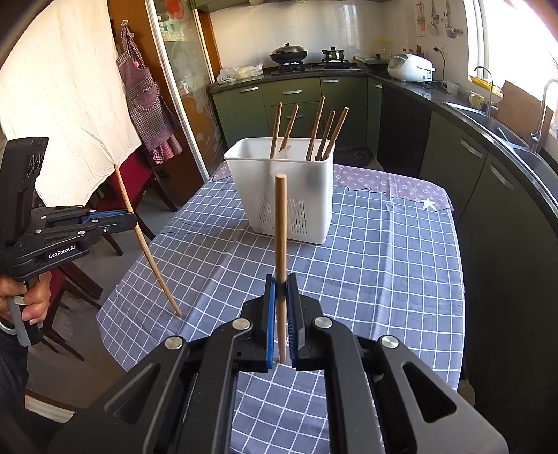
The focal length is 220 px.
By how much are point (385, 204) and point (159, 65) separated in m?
1.30

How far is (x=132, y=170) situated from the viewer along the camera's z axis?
3.732ft

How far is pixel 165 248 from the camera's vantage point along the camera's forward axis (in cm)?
40.3

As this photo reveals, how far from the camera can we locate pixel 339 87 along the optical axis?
1394mm

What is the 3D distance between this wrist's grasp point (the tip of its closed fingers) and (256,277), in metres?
0.20

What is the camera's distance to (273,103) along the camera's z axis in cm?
153.1

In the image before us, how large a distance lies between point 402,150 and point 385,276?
1.21 m

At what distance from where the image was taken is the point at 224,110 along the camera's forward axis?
1562mm

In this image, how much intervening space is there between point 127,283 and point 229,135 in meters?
1.71

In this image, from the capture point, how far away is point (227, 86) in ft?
4.60

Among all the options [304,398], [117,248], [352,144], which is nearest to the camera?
[304,398]

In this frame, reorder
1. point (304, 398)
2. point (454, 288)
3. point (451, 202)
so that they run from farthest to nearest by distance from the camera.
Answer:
1. point (451, 202)
2. point (454, 288)
3. point (304, 398)

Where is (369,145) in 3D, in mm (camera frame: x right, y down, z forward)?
(842, -773, 1723)

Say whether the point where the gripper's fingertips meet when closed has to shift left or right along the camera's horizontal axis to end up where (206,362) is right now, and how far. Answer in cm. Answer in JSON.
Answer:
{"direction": "left", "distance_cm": 2.4}

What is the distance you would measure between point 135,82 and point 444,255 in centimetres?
152.0

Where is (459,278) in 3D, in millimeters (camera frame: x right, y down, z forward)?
(299, 79, 252)

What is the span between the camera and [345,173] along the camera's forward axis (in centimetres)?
47.6

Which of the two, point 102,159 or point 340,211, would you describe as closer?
point 340,211

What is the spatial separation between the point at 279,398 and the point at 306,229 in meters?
0.24

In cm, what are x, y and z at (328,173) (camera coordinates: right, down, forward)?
(6.1, -6.8, 24.8)

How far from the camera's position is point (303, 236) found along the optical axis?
34.4cm

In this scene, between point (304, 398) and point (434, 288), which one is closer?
point (304, 398)

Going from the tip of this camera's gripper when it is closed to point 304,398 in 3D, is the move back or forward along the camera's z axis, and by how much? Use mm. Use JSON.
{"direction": "forward", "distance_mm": 69}

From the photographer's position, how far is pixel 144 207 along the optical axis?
1.82m

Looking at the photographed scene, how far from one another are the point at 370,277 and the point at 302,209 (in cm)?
14.3

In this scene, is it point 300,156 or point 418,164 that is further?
point 418,164

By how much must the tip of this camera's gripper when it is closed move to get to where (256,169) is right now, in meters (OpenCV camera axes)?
(-0.028, -0.116, 0.141)
